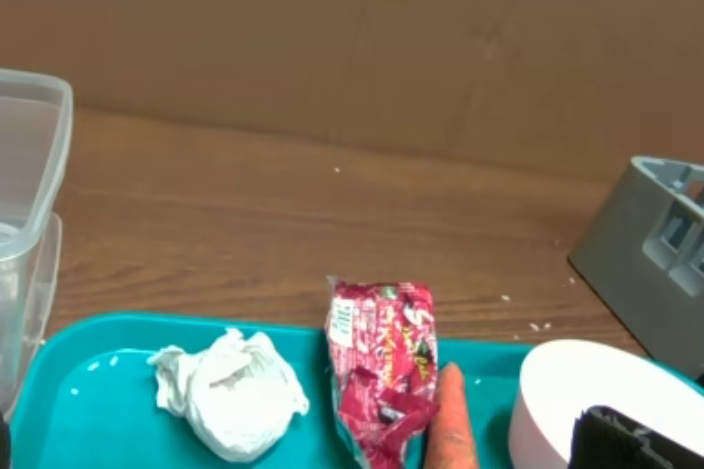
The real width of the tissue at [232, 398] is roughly 58 millimetres.
